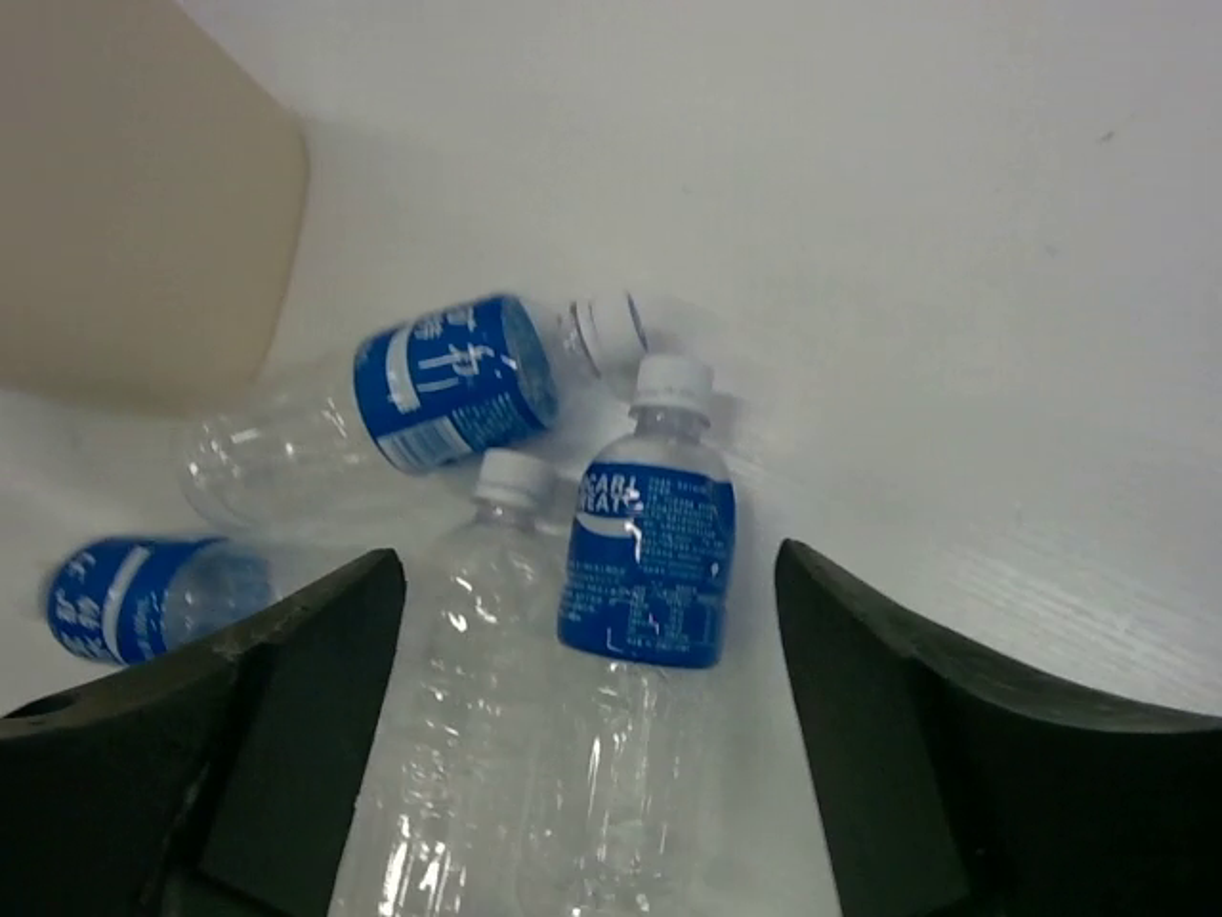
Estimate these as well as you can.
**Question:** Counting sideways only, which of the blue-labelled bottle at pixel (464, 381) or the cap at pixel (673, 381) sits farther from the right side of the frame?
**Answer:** the blue-labelled bottle

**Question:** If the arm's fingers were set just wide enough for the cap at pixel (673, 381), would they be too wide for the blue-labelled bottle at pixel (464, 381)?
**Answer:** no

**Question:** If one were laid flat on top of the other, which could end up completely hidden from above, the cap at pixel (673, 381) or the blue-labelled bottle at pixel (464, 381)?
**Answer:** the cap

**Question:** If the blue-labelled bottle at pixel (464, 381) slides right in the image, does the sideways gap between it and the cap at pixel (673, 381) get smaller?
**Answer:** yes

